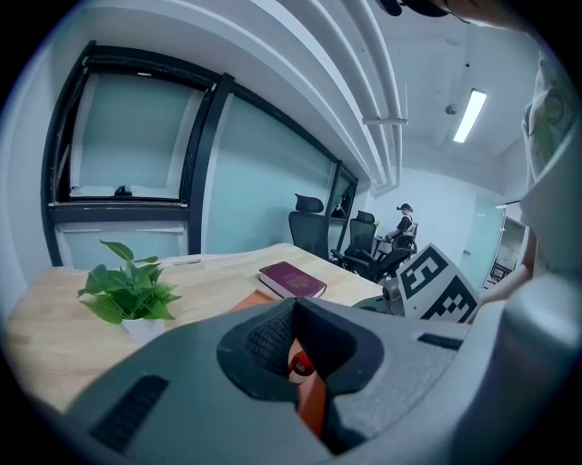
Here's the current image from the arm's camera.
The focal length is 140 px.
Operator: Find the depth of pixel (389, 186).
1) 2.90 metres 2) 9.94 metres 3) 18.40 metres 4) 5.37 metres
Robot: 1) 2.90 metres
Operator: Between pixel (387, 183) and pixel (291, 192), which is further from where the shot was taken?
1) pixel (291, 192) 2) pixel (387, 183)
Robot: 2) pixel (387, 183)
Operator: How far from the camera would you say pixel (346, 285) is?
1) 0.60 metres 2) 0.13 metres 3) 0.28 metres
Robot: 1) 0.60 metres
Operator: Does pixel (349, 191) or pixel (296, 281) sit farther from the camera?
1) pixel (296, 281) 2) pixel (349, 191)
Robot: 2) pixel (349, 191)
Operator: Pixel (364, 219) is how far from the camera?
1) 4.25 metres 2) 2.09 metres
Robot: 2) 2.09 metres
